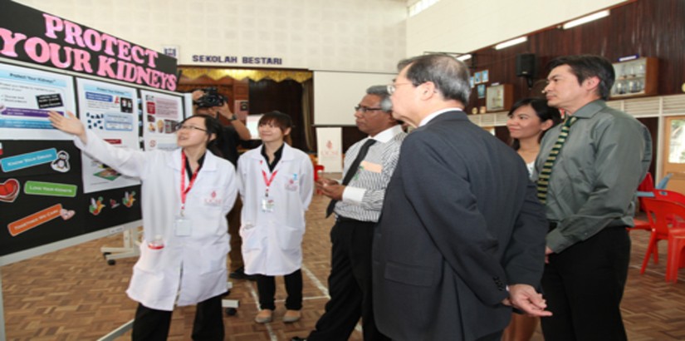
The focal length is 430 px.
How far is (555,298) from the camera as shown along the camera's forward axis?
2008 mm

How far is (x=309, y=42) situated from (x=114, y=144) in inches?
517

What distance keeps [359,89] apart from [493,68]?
5.03 meters

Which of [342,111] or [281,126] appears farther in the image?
[342,111]

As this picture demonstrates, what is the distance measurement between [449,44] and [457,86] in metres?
13.2

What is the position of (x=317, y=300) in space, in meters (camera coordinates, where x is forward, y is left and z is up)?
(3.65, 0.21, -1.11)

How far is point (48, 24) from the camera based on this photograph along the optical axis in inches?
87.4

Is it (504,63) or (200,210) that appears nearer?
(200,210)

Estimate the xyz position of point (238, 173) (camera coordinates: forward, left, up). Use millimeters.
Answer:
(3352, 817, -23)

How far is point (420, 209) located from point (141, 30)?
47.8 feet

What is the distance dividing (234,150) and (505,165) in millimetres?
3137

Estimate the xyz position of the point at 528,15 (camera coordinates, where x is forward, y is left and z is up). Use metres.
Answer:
(10.82, -4.72, 3.93)

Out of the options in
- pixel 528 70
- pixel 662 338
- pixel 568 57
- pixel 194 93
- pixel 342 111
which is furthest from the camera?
pixel 342 111

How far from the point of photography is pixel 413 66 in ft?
4.67

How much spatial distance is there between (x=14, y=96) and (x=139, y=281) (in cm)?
109

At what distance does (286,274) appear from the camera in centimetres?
316

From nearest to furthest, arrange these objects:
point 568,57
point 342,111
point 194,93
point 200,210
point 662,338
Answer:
point 568,57 → point 200,210 → point 662,338 → point 194,93 → point 342,111

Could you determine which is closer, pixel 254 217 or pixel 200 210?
pixel 200 210

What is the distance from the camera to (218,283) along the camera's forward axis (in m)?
2.48

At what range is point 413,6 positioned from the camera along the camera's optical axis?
15680 mm

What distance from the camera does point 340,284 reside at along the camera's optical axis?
8.12ft

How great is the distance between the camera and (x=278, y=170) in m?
3.23

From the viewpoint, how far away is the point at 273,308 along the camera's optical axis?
3.22 m
